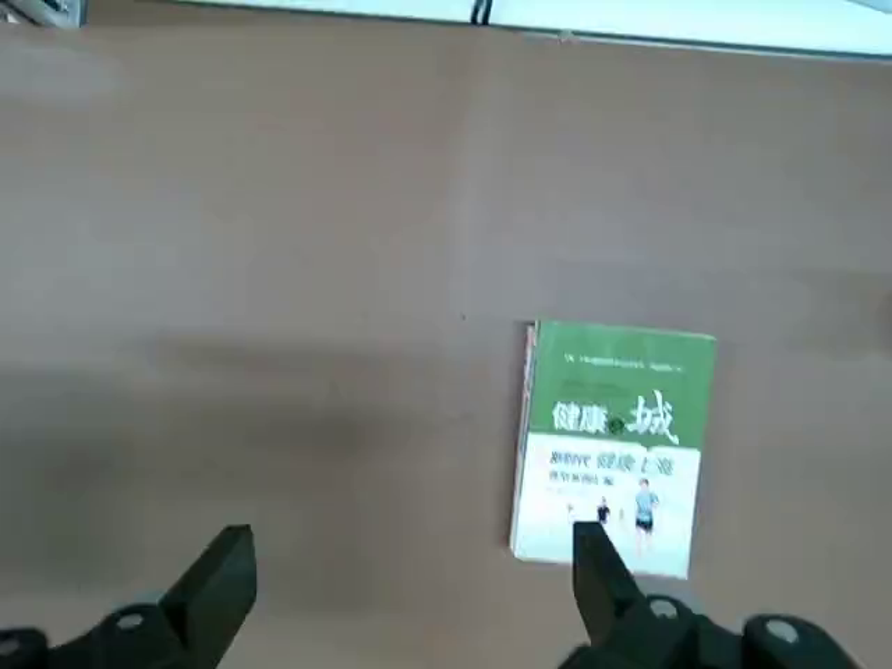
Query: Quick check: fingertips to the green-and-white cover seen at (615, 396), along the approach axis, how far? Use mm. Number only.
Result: 371
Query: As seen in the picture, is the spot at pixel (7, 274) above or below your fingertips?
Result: above
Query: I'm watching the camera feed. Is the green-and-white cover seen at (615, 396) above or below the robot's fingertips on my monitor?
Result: above
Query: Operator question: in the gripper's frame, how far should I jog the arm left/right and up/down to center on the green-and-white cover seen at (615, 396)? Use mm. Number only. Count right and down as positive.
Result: (171, 47)
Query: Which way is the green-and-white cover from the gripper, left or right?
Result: right
